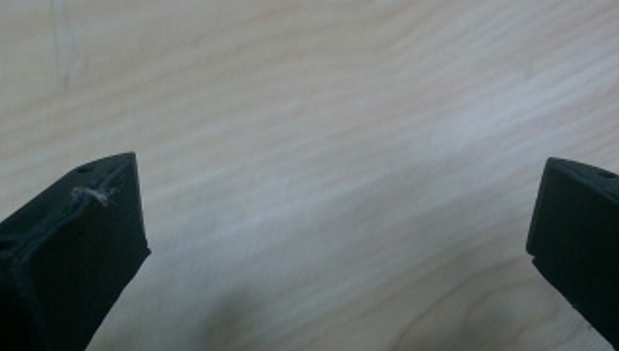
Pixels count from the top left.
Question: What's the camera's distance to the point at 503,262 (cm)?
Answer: 11.4 centimetres

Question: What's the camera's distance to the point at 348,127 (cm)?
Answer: 14.0 centimetres

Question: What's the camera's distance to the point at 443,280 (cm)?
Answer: 11.3 centimetres

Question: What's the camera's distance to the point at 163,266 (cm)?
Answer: 12.3 centimetres

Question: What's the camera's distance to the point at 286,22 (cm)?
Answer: 16.7 centimetres

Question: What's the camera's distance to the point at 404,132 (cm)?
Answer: 13.6 centimetres

